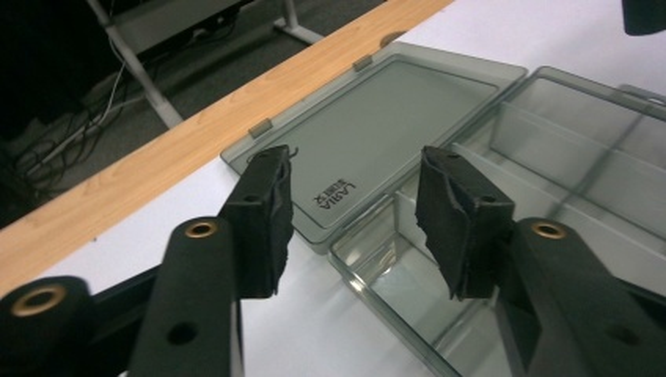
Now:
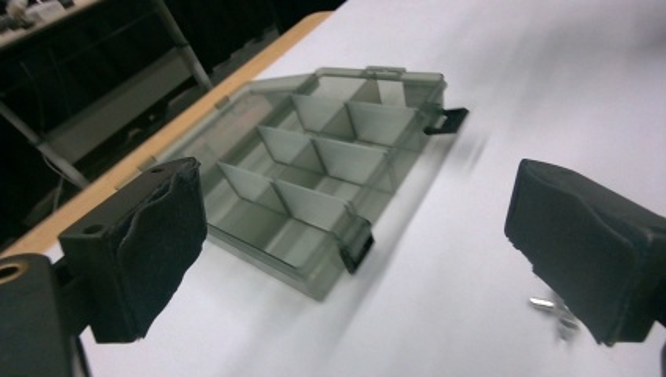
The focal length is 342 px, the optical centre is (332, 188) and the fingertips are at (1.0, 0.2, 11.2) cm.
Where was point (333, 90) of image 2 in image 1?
[560, 108]
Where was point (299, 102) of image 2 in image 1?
[507, 115]
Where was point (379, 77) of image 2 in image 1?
[651, 113]
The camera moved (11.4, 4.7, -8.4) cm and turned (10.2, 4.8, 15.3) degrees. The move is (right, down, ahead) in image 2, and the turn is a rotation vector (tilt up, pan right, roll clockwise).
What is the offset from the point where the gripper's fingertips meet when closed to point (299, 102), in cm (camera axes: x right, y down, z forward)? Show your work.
In image 1: (507, 115)
Lens distortion: small
Without the rotation = (507, 115) rotated by (-10.2, -4.8, -15.3) degrees = (452, 141)
Shift in x = 452 - 299 = 153 px
Pixels from centre = 452 - 332 = 120 px
Depth = (focal length * move right - pixels from centre * move ahead) / shift = (342 * 11.4 - 120 * (-8.4)) / 153 = (3898.8 - (-1008)) / 153 = 4906.8 / 153 = 32.1 cm
Right of the camera = (x - centre x) * depth / focal length = (299 - 332) * 32.1 / 342 = -3.1 cm
Down from the camera = (y - centre y) * depth / focal length = (102 - 188) * 32.1 / 342 = -8.1 cm
Offset = (right, down, depth) - fingertips = (-3.1, -8.1, 32.1) - (1.0, 0.2, 11.2) = (-4.1, -8.3, 20.9) cm
Would the fingertips close on that exact spot? no
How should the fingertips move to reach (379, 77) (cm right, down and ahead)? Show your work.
In image 1: (651, 113)
Lens distortion: small
Without the rotation = (651, 113) rotated by (-10.2, -4.8, -15.3) degrees = (571, 108)
Shift in x = 571 - 379 = 192 px
Pixels from centre = 571 - 332 = 239 px
Depth = (focal length * move right - pixels from centre * move ahead) / shift = (342 * 11.4 - 239 * (-8.4)) / 192 = (3898.8 - (-2007.6)) / 192 = 5906.4 / 192 = 30.8 cm
Right of the camera = (x - centre x) * depth / focal length = (379 - 332) * 30.8 / 342 = 4.2 cm
Down from the camera = (y - centre y) * depth / focal length = (77 - 188) * 30.8 / 342 = -10.0 cm
Offset = (right, down, depth) - fingertips = (4.2, -10.0, 30.8) - (1.0, 0.2, 11.2) = (3.2, -10.2, 19.6) cm
Would the fingertips close on that exact spot? no
